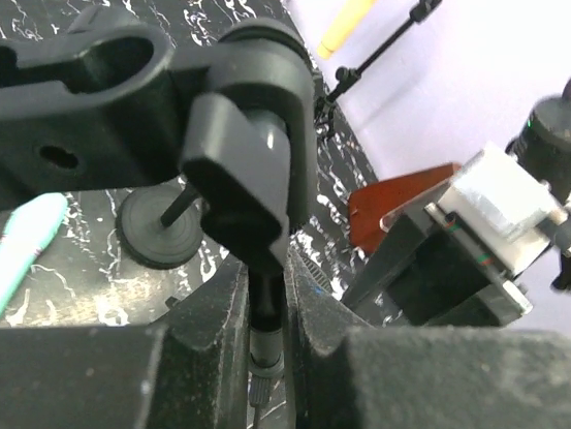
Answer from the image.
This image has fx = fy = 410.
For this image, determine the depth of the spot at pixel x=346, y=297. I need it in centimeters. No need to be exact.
27
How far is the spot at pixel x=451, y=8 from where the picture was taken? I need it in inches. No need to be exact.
27
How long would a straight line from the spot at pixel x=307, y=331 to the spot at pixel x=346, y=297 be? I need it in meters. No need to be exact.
0.21
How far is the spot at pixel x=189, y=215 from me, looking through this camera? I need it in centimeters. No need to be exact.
52
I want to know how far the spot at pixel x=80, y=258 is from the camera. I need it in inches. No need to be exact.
17
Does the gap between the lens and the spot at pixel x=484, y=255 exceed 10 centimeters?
Yes.
